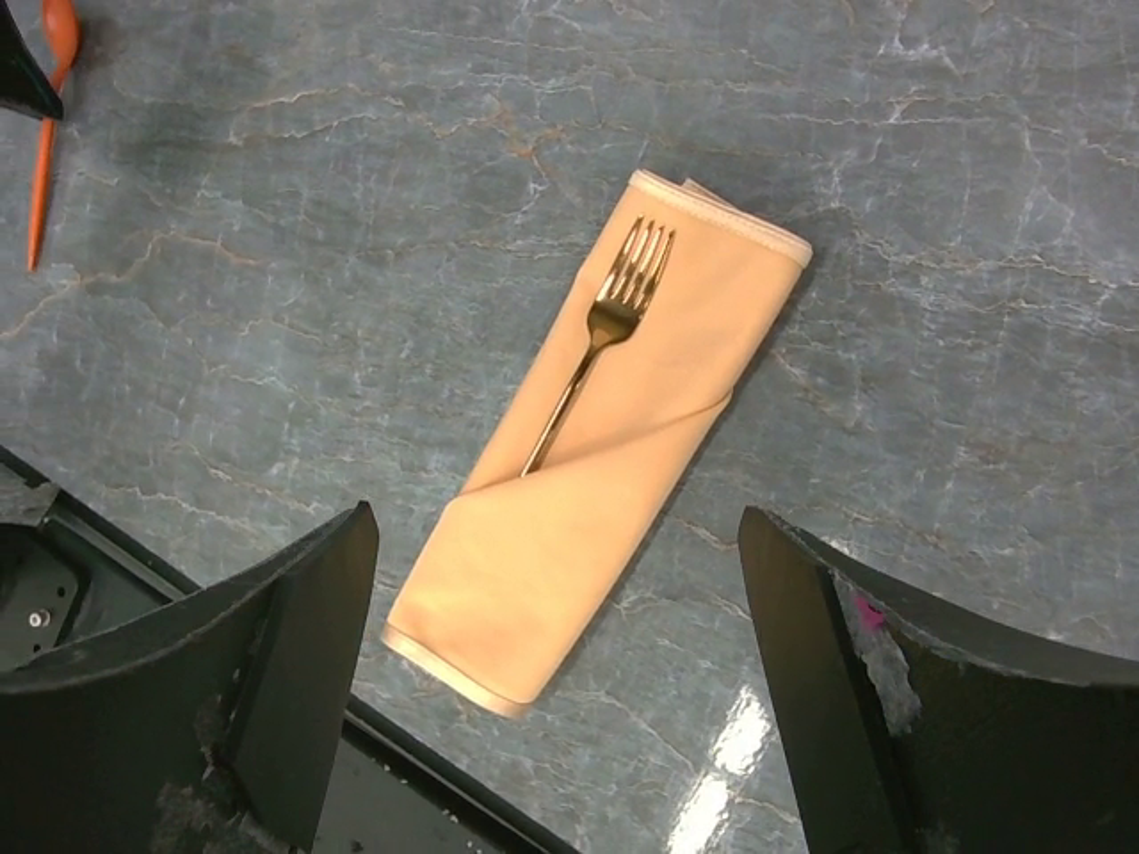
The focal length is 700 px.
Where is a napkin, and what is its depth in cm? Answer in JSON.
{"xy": [524, 555], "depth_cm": 32.3}
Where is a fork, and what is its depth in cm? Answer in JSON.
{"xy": [623, 301], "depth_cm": 32.5}
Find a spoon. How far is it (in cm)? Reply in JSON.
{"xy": [64, 52], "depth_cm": 43.9}
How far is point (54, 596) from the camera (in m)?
0.42
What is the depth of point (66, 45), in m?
0.44
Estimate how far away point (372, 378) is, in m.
0.37
